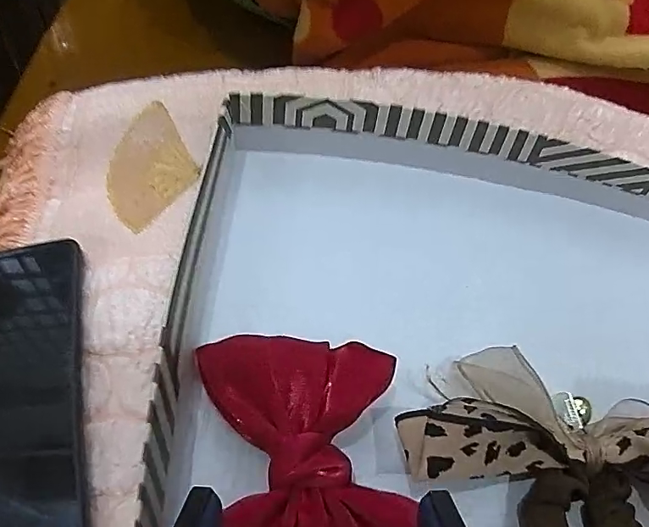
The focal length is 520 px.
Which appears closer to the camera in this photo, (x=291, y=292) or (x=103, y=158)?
(x=291, y=292)

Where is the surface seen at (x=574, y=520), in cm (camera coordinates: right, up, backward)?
(8.9, -8.5, -15.1)

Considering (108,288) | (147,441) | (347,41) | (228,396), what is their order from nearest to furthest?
(147,441)
(228,396)
(108,288)
(347,41)

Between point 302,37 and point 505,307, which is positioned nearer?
point 505,307

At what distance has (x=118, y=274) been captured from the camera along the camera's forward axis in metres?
0.204

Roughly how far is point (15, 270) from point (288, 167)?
129 millimetres

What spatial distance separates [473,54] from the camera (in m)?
0.281

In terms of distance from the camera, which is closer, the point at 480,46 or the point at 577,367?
the point at 577,367

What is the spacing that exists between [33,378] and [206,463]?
73mm

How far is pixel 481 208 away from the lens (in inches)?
9.53

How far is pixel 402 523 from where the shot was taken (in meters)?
0.136

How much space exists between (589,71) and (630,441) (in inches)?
9.18

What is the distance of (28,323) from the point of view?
0.179 m

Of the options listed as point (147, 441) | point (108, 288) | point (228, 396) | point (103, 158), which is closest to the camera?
point (147, 441)

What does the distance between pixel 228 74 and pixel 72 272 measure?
126 mm

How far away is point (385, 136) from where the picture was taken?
237 millimetres

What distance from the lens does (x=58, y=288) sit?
0.620 feet

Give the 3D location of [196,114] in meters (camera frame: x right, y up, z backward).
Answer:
(-0.060, 0.074, -0.243)

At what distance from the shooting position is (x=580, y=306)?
0.713 ft

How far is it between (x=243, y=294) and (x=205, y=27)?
23.0cm

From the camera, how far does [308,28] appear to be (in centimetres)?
25.8

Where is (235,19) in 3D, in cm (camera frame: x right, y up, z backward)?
(-6.1, 17.8, -34.3)

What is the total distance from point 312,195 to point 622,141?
0.188m
